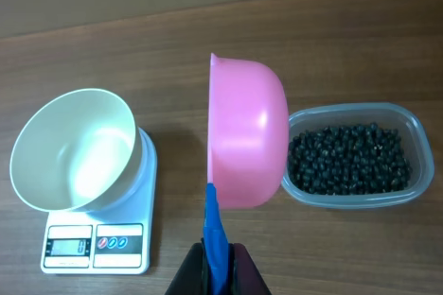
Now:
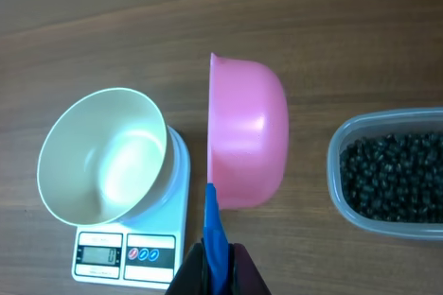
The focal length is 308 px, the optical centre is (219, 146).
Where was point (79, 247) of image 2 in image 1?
[48, 240]
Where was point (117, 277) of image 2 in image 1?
[87, 266]
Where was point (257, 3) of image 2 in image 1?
[218, 20]
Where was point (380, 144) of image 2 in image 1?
[319, 135]
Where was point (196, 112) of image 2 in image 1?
[162, 114]
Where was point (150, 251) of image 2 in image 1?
[118, 239]
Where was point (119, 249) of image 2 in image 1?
[89, 239]
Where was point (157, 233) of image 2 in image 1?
[126, 222]
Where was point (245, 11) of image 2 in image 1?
[207, 27]
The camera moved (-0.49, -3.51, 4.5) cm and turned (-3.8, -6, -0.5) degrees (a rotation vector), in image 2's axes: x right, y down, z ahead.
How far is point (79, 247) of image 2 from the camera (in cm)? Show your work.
In image 1: (48, 240)
Lens distortion: small
Without the rotation = (48, 240) rotated by (3.8, 6, 0.5) degrees = (90, 213)
Shift in y = 213 - 247 = -34 px
Pixels from centre = 213 - 146 = 67 px
Depth = (focal length * move down - pixels from centre * move ahead) / shift = (308 * (-3.51) - 67 * 4.5) / (-34) = (-1081.08 - 301.5) / (-34) = -1382.58 / (-34) = 40.7 cm
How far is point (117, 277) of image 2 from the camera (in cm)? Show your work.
In image 1: (87, 266)
Lens distortion: small
Without the rotation = (87, 266) rotated by (3.8, 6, 0.5) degrees = (125, 238)
Shift in y = 238 - 277 = -39 px
Pixels from centre = 238 - 146 = 92 px
Depth = (focal length * move down - pixels from centre * move ahead) / shift = (308 * (-3.51) - 92 * 4.5) / (-39) = (-1081.08 - 414) / (-39) = -1495.08 / (-39) = 38.3 cm
